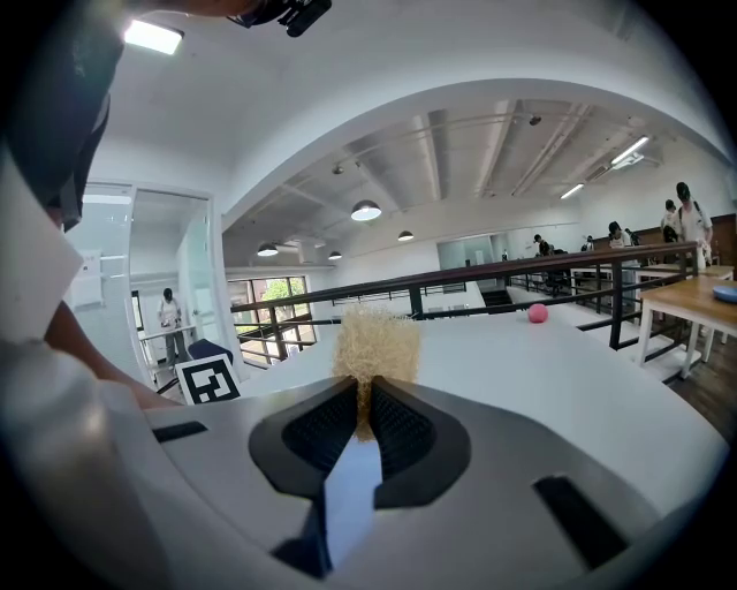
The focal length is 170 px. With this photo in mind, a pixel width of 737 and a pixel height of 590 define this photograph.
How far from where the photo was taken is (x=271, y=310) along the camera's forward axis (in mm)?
1575

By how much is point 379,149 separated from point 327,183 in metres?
1.458

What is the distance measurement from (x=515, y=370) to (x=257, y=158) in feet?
8.186

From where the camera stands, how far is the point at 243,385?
431 mm

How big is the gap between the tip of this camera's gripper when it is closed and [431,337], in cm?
61.1

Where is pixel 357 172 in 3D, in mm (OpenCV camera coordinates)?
(-257, -2733, 3486)

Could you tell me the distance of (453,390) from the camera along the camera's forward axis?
32.2 cm

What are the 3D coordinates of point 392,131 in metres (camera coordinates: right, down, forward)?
(0.416, -2.886, 2.451)

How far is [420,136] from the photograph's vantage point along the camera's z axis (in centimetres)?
263.7

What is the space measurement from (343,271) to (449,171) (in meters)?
5.309

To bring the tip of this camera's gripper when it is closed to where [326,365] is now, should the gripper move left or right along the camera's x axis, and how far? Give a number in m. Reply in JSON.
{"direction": "left", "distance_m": 0.134}

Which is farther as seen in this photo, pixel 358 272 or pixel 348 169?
pixel 358 272

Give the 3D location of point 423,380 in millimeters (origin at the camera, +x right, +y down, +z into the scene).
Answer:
(131, 212, 383)

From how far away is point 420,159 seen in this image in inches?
135.83

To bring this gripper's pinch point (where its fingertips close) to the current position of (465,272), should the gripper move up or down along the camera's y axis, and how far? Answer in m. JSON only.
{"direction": "up", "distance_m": 0.161}

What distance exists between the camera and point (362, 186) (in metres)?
4.084

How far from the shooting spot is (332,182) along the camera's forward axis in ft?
12.134

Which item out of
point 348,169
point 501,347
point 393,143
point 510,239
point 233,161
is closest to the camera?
point 501,347

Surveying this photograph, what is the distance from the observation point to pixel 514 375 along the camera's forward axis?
0.301 meters

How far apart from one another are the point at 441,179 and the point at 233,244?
6.360 meters

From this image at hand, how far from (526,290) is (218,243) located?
645.7cm

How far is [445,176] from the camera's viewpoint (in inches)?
168.69

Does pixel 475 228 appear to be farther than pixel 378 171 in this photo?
Yes

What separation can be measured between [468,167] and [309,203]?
4505 mm

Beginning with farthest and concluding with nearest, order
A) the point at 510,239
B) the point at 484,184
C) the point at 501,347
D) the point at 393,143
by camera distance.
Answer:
the point at 510,239 → the point at 484,184 → the point at 393,143 → the point at 501,347

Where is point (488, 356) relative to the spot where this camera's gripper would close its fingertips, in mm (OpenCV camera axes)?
(338, 124, 303)

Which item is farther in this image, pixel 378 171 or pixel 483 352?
pixel 378 171
